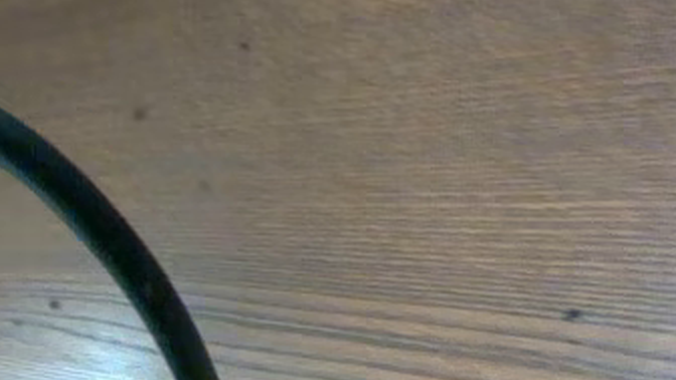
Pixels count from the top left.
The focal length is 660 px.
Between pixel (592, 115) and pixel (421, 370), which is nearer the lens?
pixel (592, 115)
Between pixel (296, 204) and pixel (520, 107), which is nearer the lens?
pixel (520, 107)
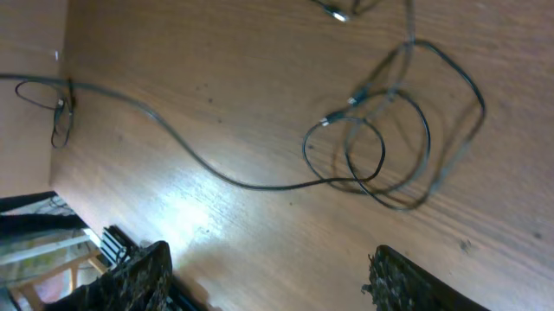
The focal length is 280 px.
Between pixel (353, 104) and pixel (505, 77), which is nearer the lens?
pixel (505, 77)
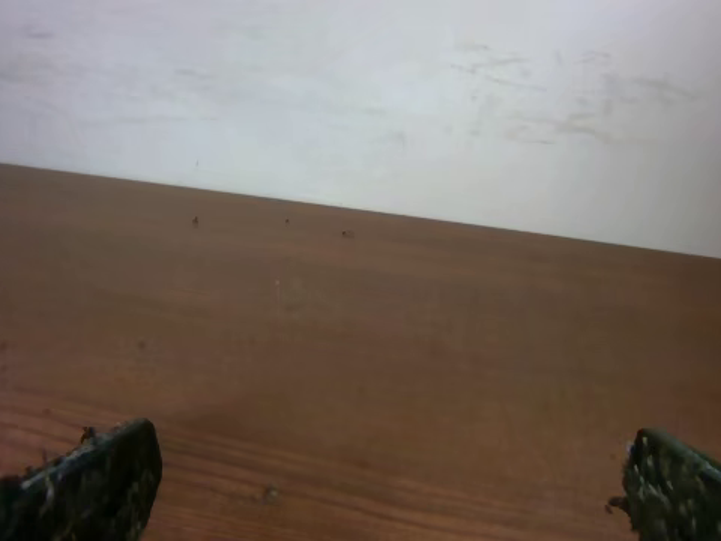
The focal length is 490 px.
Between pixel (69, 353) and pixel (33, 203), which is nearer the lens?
pixel (69, 353)
